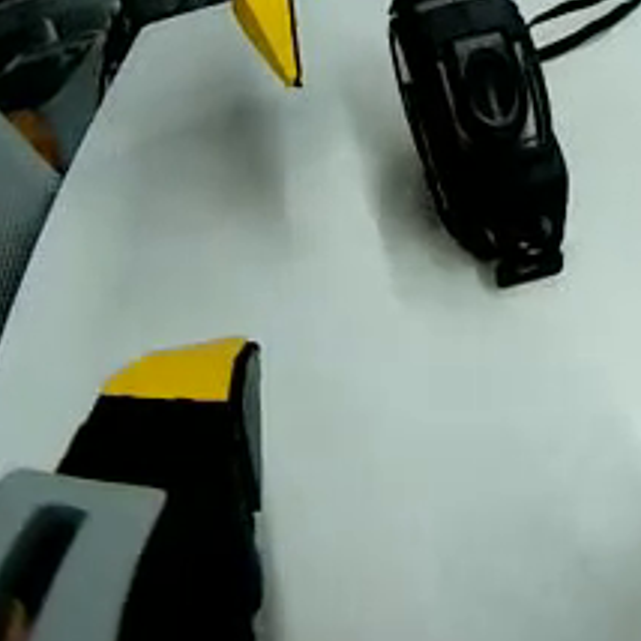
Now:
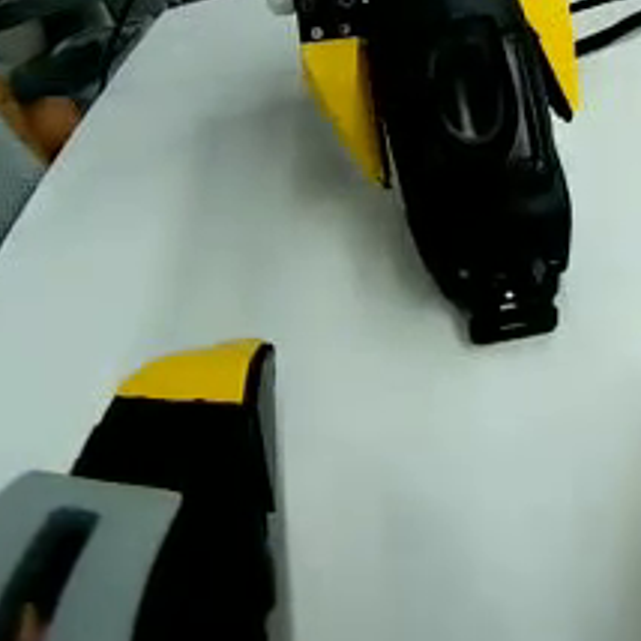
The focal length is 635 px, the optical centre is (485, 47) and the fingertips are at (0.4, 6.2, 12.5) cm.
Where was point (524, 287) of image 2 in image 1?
[537, 240]
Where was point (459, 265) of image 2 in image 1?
[485, 226]
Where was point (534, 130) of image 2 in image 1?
[538, 114]
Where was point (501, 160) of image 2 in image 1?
[516, 139]
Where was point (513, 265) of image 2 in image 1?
[527, 224]
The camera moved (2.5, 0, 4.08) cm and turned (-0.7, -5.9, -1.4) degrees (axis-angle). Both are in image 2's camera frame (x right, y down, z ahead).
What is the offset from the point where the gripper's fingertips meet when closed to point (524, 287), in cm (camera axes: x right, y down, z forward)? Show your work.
Same point in image 1: (537, 240)
Lens distortion: small
With the camera's turn undone = (537, 240) rotated by (0.7, 5.9, 1.4) degrees = (599, 236)
Disparity in x = 599 − 524 = 75 px
Pixels from centre = 599 − 485 = 114 px
Depth = (focal length × move right − pixels from centre × move ahead) / disparity = (635 × 2.5 − 114 × 4.08) / 75 = (1587.5 − 465.12) / 75 = 1122.38 / 75 = 15.0 cm
Right of the camera ≈ 1.0 cm
Down from the camera ≈ 5.9 cm
Offset = (right, down, depth) − fingertips = (1.0, 5.9, 15.0) − (0.4, 6.2, 12.5) = (0.6, -0.3, 2.5) cm
If I closed now, would that point be between the fingertips? no
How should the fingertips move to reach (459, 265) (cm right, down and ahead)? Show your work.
Same point in image 1: (485, 226)
Lens distortion: small
With the camera's turn undone = (485, 226) rotated by (0.7, 5.9, 1.4) degrees = (546, 219)
Disparity in x = 546 − 459 = 87 px
Pixels from centre = 546 − 485 = 61 px
Depth = (focal length × move right − pixels from centre × move ahead) / disparity = (635 × 2.5 − 61 × 4.08) / 87 = (1587.5 − 248.88) / 87 = 1338.62 / 87 = 15.4 cm
Right of the camera ≈ -0.7 cm
Down from the camera ≈ 5.5 cm
Offset = (right, down, depth) − fingertips = (-0.7, 5.5, 15.4) − (0.4, 6.2, 12.5) = (-1.1, -0.7, 2.9) cm
If I closed now, would that point be between the fingertips? no
